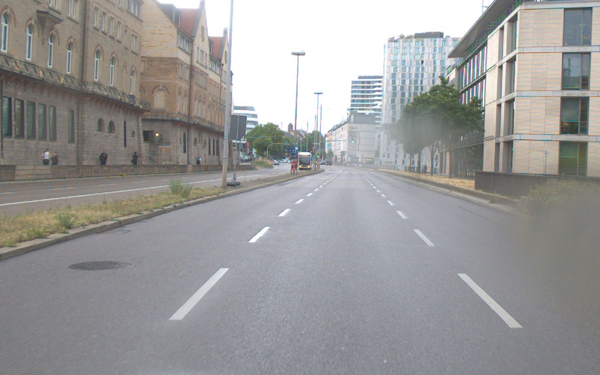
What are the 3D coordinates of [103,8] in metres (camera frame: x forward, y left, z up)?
(57.28, 15.93, 13.87)

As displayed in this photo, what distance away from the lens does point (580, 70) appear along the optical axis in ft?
191

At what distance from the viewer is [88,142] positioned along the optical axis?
54.9 meters

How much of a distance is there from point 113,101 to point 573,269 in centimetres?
5376

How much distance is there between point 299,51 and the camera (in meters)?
72.1

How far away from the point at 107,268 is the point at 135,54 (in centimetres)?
6122

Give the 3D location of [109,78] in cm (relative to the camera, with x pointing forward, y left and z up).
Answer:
(5974, 1599, 875)

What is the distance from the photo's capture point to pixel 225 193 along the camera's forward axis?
95.8 ft

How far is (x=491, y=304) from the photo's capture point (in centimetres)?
737

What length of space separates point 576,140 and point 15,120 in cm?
4361

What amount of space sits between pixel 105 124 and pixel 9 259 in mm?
50126

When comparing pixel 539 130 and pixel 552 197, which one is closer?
pixel 552 197

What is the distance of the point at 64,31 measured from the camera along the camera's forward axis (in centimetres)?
5165

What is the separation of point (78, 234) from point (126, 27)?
55.5 meters

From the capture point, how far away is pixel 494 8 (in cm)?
7682

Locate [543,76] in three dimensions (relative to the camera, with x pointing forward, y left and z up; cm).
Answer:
(5916, -2125, 922)

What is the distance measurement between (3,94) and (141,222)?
30.4m

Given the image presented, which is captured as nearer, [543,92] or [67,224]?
[67,224]

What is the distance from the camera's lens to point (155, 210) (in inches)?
729

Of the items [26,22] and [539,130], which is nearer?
[26,22]

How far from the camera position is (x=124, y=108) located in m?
63.2

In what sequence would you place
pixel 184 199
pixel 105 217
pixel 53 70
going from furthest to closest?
pixel 53 70 → pixel 184 199 → pixel 105 217

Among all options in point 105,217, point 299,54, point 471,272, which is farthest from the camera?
point 299,54
